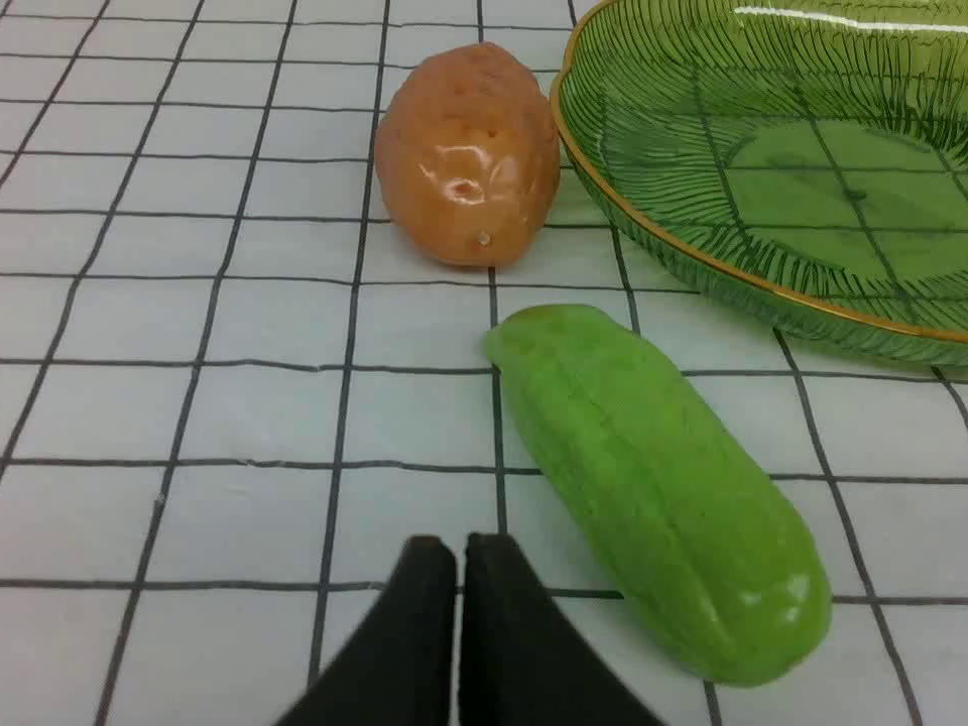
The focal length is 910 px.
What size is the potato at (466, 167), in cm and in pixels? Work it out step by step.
Real span ≈ 7.8 cm
Edge pixels: (466, 45), (466, 265)
Span in pixels = 265 - 45 = 220 px
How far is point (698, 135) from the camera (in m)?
0.392
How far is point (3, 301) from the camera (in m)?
0.308
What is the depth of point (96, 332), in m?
0.300
